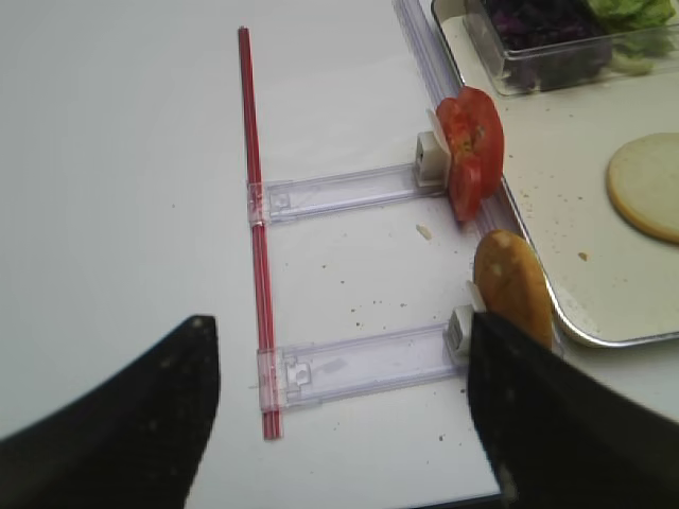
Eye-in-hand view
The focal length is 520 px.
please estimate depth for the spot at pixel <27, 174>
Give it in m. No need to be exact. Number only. 0.44
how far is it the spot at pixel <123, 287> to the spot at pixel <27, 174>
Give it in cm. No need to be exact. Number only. 16
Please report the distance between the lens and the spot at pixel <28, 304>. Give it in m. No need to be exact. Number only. 0.38
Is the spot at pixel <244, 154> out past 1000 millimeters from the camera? No.
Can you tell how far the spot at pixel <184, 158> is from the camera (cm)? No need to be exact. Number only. 44
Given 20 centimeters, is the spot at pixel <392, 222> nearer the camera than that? No.
